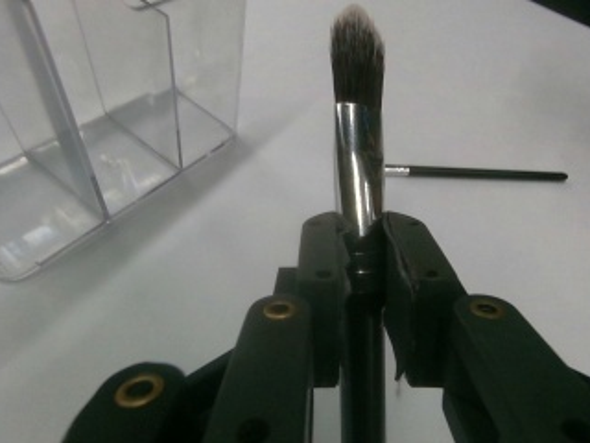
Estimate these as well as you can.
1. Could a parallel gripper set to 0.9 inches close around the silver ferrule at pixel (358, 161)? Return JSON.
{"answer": true}
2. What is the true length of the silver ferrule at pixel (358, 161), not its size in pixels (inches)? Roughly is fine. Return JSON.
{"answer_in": 1}
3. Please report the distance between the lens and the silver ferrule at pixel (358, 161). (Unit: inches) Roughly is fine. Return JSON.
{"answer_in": 3}
